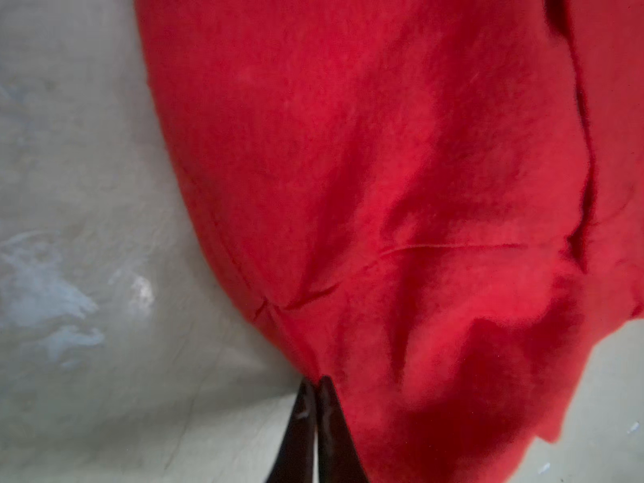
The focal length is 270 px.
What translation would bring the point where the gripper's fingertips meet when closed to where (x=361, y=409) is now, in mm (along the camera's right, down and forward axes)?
(16, 9, 5)

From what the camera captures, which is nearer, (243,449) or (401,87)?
(401,87)

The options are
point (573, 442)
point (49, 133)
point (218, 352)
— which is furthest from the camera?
point (573, 442)

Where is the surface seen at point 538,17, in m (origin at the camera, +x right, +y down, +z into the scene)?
(0.064, -0.062, 0.079)

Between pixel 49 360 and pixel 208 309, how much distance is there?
0.140 ft

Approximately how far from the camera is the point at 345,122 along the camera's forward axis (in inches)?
2.99

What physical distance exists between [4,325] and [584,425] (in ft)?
0.88

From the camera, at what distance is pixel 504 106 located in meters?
0.08

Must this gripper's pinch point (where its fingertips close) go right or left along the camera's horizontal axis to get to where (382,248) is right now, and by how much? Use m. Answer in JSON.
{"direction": "right", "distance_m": 0.022}

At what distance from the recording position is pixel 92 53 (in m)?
0.06

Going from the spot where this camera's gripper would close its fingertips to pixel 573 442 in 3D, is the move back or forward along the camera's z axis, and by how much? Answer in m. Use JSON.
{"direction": "forward", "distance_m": 0.071}

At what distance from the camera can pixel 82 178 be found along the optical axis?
6.6 cm

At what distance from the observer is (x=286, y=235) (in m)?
0.08

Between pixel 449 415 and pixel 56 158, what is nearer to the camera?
pixel 56 158

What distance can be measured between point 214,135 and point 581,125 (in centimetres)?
12.2

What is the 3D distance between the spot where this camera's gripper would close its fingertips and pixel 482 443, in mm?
64

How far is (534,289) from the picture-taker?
0.347ft

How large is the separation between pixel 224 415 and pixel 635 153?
0.18 m

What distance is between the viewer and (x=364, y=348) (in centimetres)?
9.5

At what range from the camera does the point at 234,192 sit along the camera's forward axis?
0.07 metres

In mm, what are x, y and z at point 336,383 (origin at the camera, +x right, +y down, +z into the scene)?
(5, 46, 95)

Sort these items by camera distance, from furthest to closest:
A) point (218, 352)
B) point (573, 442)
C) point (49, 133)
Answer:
point (573, 442)
point (218, 352)
point (49, 133)

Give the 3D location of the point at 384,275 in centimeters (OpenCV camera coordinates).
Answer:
(2.1, 1.0, 9.1)

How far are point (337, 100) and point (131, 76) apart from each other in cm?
5.2

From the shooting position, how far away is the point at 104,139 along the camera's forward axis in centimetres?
6.6

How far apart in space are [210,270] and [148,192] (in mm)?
26

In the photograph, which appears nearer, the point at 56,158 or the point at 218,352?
the point at 56,158
